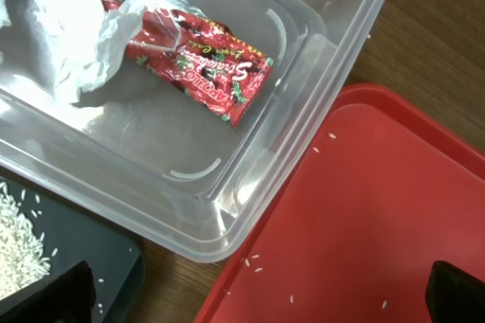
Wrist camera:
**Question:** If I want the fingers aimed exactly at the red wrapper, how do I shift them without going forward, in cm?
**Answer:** 5.2 cm left, 3.7 cm up

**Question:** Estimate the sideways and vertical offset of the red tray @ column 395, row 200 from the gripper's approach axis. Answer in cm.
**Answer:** 11.3 cm right, 9.0 cm down

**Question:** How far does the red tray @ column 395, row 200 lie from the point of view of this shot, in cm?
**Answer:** 29.3 cm

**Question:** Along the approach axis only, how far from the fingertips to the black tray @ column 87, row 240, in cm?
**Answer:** 12.7 cm

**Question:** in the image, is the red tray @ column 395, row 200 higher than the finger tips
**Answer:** yes

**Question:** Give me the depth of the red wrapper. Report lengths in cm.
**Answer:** 23.3 cm

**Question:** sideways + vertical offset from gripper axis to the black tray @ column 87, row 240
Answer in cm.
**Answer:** 12.9 cm left, 9.3 cm down

